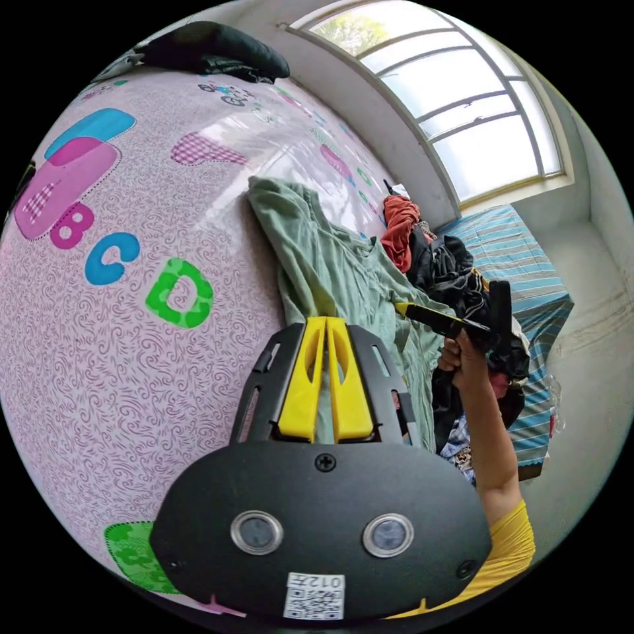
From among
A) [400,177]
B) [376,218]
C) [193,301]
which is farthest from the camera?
[400,177]

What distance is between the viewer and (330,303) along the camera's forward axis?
0.185 metres

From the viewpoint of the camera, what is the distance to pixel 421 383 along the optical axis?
15.08 inches

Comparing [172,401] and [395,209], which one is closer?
[172,401]

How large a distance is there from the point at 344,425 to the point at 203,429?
3.75 inches

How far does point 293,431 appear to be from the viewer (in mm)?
61

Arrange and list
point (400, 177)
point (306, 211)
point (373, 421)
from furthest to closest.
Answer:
point (400, 177), point (306, 211), point (373, 421)

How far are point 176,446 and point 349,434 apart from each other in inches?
4.15

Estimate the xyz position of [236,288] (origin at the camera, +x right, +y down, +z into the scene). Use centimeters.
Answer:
(-6.5, -2.6, 13.6)

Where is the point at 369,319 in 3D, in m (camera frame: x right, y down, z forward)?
(0.075, -0.005, 0.268)

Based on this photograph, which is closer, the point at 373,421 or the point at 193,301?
the point at 373,421

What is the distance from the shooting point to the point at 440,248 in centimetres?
58.5

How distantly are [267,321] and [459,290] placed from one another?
0.595m

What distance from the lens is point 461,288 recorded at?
1.600 ft

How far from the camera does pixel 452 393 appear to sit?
0.418 meters

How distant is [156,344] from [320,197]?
318 millimetres

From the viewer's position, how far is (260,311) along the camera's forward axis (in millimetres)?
151

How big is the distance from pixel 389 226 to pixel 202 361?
21.34 inches

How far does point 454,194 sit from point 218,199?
89.90 inches

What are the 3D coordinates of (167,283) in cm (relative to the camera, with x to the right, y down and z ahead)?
(-9.7, -2.5, 9.4)

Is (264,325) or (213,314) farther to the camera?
(264,325)

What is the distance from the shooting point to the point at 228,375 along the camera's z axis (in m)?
0.118

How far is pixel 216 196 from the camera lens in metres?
0.133
